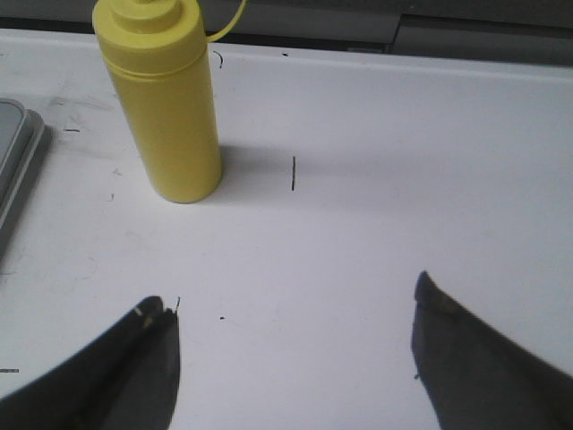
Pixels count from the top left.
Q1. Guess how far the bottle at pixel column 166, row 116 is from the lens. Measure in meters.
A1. 0.275 metres.

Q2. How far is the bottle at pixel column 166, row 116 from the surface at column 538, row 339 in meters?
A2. 0.312 metres.

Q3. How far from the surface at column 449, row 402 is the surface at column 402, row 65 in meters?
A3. 0.444 metres.

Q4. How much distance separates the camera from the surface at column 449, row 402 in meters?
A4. 0.093 metres.

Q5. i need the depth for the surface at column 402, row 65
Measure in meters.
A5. 0.482 metres.

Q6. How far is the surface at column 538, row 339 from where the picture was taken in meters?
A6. 0.334 metres.

